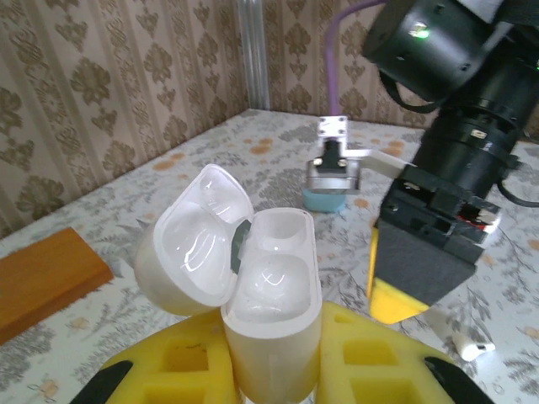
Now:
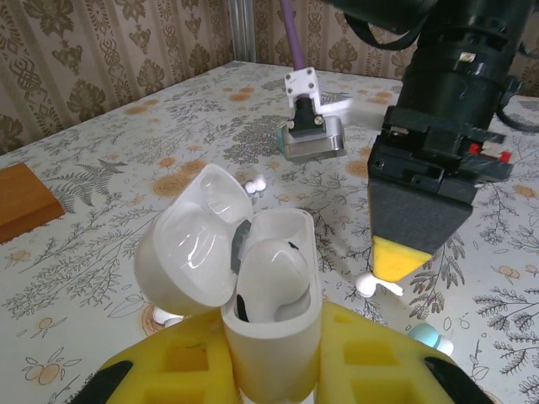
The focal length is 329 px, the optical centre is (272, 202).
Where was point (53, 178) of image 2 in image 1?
[97, 240]
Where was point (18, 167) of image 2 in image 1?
[68, 231]
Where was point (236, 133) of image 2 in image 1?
[261, 189]
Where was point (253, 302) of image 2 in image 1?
moved
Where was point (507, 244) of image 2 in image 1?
[529, 303]
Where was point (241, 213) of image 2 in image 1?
moved
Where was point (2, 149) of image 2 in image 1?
[45, 209]
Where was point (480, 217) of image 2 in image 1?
[500, 275]
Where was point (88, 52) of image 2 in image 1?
[121, 115]
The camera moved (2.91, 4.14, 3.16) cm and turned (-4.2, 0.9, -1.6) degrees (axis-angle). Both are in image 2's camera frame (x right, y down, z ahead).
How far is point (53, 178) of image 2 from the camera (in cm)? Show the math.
Same point in image 1: (97, 240)
Lens distortion: small
Corrected for the turn = (97, 240) rotated by (4.2, -0.9, 1.6) degrees = (91, 211)
Shift in x = 91 - 53 = 38 px
Pixels from centre = 91 - 272 = -181 px
Depth = (focal length × move right - pixels from centre × move ahead) / shift = (329 × 2.91 - (-181) × 3.16) / 38 = (957.39 - (-571.96)) / 38 = 1529.35 / 38 = 40.2 cm
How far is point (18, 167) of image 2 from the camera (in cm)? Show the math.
Same point in image 1: (68, 231)
Lens distortion: small
Corrected for the turn = (68, 231) rotated by (4.2, -0.9, 1.6) degrees = (61, 201)
Shift in x = 61 - 18 = 43 px
Pixels from centre = 61 - 272 = -211 px
Depth = (focal length × move right - pixels from centre × move ahead) / shift = (329 × 2.91 - (-211) × 3.16) / 43 = (957.39 - (-666.76)) / 43 = 1624.15 / 43 = 37.8 cm
